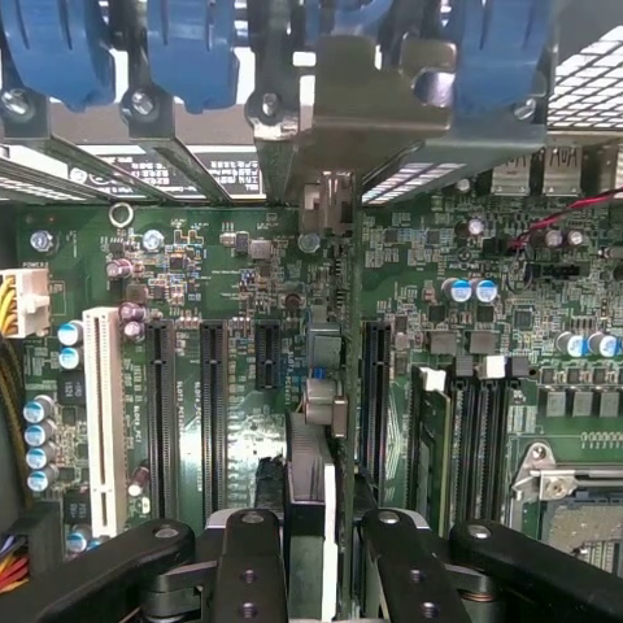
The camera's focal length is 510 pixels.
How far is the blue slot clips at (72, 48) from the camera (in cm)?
7.0
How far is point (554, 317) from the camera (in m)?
0.195
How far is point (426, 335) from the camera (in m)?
0.196
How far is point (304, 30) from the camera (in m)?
0.075
